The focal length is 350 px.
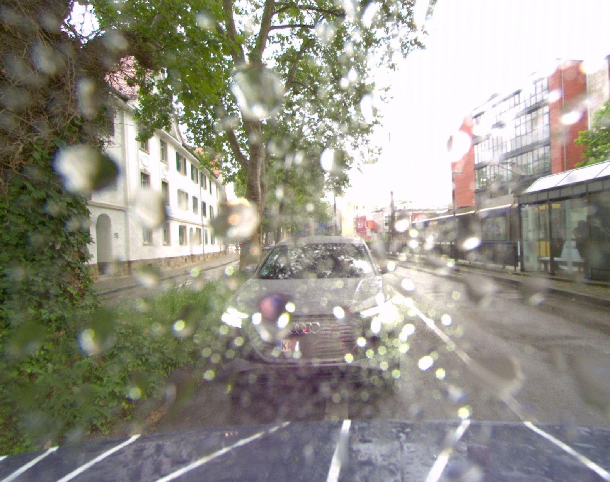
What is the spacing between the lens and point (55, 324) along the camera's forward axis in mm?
3463

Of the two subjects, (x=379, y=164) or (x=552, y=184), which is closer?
(x=552, y=184)

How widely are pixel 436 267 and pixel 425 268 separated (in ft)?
3.00

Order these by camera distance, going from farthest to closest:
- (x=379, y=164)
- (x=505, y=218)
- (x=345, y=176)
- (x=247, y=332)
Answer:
(x=345, y=176)
(x=379, y=164)
(x=505, y=218)
(x=247, y=332)

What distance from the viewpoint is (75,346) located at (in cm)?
348

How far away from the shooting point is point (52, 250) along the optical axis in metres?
3.47

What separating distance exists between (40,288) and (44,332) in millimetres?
385

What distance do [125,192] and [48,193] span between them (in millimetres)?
19583

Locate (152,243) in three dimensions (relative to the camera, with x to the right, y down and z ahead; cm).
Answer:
(-972, 18, 2437)

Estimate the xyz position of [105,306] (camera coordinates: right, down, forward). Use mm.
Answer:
(-2016, 679, 3913)

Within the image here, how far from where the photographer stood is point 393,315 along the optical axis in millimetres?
3575

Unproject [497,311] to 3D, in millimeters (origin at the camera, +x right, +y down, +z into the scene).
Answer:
(4246, 1550, 7238)

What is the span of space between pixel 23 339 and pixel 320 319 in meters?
2.43

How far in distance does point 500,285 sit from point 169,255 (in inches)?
898

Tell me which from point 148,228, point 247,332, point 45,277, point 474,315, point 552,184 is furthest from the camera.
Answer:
point 148,228

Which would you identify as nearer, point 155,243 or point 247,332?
point 247,332

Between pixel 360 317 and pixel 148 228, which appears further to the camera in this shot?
pixel 148 228

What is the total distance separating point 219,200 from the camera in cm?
4929

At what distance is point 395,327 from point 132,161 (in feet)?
73.2

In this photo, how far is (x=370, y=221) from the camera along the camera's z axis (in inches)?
2988

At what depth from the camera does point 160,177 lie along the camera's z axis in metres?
26.0

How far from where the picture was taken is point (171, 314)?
21.3 feet

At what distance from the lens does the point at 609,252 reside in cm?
758
